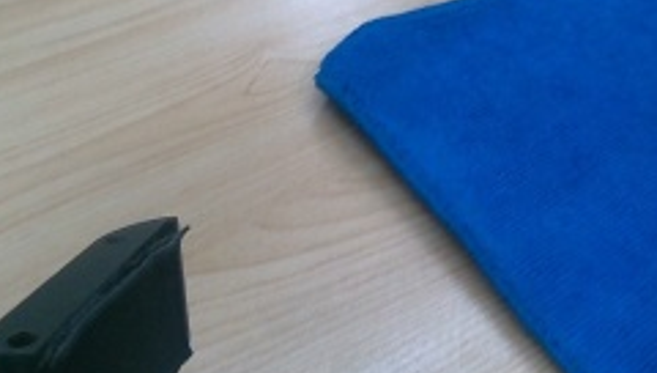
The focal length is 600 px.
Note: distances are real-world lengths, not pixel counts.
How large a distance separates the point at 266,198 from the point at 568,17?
157 millimetres

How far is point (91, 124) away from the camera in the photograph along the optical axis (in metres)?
0.208

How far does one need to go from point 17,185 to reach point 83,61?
0.056 m

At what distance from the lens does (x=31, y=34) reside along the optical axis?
23.3 centimetres

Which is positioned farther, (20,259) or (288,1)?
(288,1)

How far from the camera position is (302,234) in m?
0.186

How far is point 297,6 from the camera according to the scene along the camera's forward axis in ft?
0.818

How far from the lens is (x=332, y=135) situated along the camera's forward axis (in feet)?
0.690

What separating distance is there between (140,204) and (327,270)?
0.205 feet

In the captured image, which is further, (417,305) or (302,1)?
(302,1)

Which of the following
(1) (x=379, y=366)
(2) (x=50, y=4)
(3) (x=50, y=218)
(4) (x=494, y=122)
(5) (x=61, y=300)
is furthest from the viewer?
(2) (x=50, y=4)

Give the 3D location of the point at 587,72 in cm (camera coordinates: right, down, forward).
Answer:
(10.4, -4.6, 23.3)

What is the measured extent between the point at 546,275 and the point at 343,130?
85mm

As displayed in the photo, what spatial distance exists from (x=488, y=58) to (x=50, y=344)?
0.205 meters

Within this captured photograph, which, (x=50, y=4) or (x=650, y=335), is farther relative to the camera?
(x=50, y=4)

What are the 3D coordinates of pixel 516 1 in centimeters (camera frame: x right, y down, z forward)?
(8.2, -8.0, 25.5)

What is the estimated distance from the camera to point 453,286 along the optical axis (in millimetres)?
177

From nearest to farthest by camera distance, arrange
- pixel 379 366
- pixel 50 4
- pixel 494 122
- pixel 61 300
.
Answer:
pixel 61 300 → pixel 379 366 → pixel 494 122 → pixel 50 4

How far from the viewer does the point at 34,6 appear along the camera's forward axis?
241 millimetres

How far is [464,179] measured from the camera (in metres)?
0.198

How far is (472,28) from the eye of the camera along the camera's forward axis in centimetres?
24.3

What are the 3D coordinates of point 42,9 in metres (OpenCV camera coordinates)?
(-0.110, -0.068, 0.241)

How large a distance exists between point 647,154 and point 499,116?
56 millimetres
